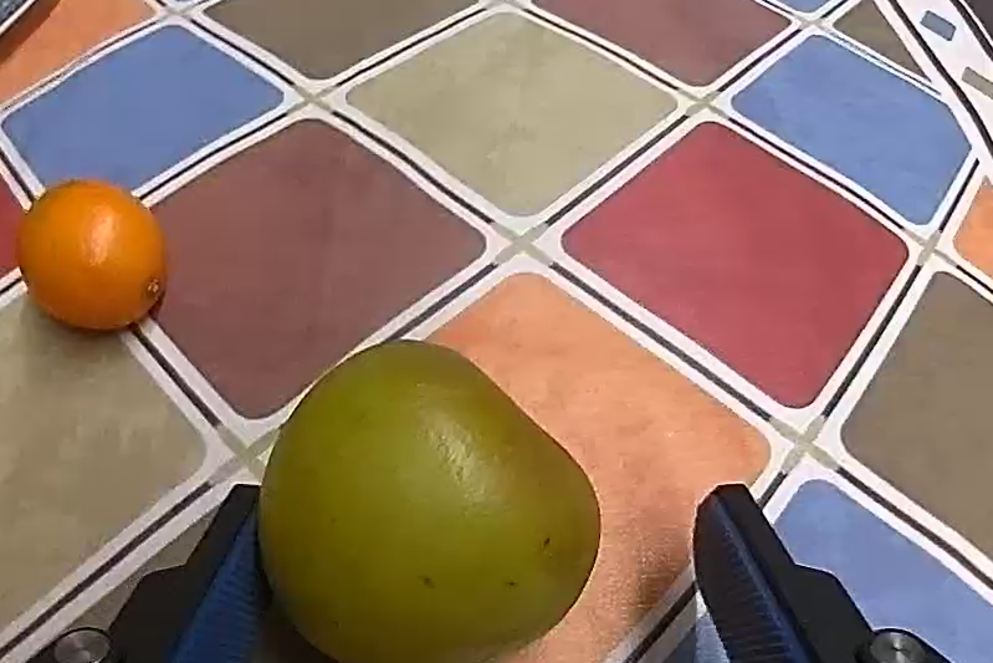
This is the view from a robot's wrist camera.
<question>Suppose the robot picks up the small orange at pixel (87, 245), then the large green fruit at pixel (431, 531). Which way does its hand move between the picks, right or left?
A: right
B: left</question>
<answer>A: right</answer>
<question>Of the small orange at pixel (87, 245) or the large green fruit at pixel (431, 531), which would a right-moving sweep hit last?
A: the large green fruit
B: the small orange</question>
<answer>A: the large green fruit</answer>
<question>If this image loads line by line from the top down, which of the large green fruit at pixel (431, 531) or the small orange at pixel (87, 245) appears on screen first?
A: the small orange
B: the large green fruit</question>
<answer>A: the small orange</answer>
